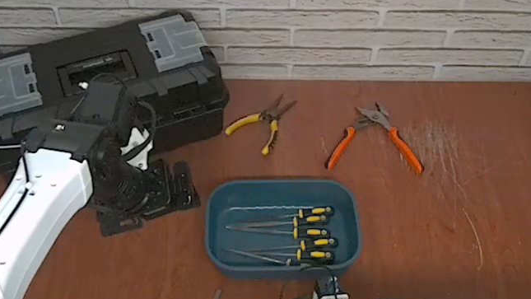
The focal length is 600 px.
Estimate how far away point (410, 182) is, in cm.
108.0
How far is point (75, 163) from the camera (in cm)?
57.4
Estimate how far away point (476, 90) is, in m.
1.232
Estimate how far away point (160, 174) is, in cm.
75.9
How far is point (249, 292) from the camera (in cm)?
94.1
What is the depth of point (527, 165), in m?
1.105
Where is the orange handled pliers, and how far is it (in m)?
(366, 119), 1.163 m
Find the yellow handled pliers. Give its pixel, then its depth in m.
(273, 112), 1.173 m
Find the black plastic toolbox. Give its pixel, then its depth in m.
(20, 94), 0.961 m
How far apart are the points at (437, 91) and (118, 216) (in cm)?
74.6
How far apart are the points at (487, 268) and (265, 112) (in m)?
0.487
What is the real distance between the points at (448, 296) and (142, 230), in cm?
49.0
